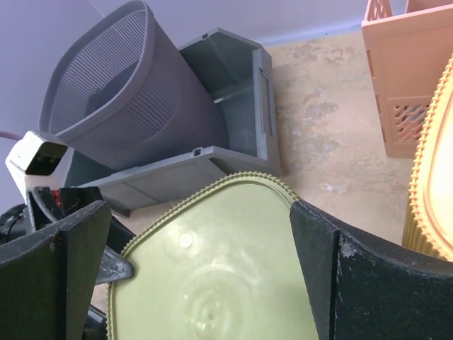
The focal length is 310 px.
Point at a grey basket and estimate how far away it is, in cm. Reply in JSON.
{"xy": [131, 111], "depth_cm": 44.2}
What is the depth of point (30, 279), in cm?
8.1
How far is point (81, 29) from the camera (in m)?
0.837
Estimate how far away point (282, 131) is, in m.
0.619
